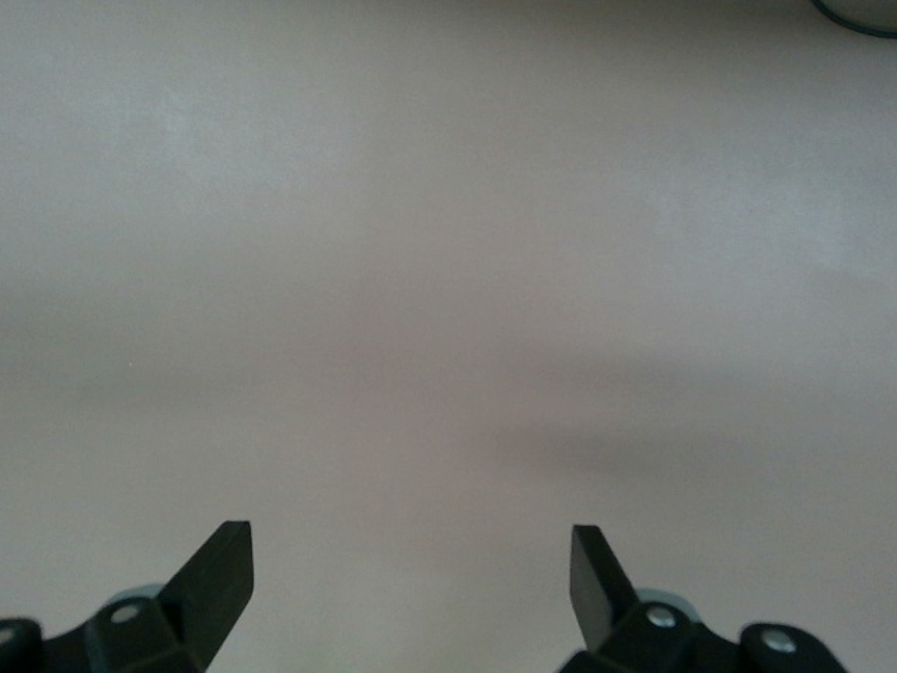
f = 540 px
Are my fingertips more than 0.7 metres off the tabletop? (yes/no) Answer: No.
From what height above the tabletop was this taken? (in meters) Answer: 0.547
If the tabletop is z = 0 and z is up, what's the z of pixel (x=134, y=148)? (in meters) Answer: 0.000
